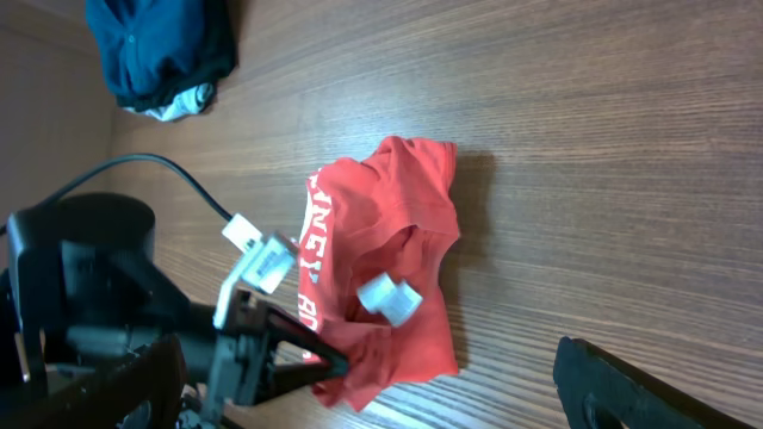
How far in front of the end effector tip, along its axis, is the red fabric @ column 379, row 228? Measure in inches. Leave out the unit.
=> 8.9
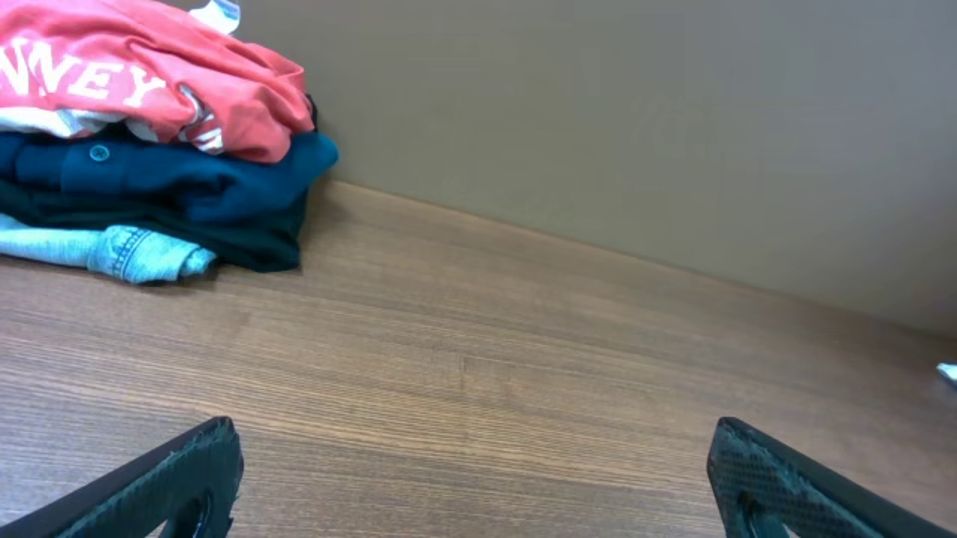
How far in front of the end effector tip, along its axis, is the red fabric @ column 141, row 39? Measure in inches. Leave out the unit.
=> 12.4
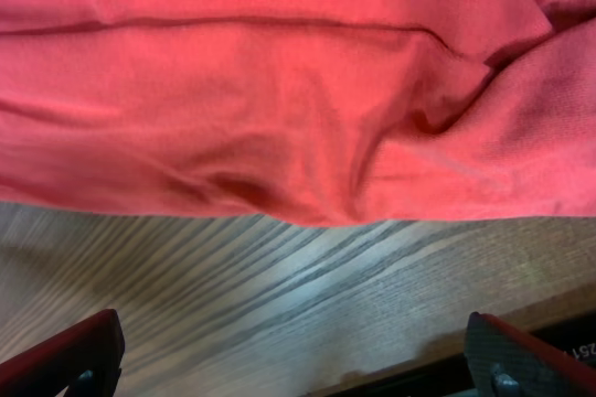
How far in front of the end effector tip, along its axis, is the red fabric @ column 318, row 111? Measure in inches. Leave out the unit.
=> 3.8
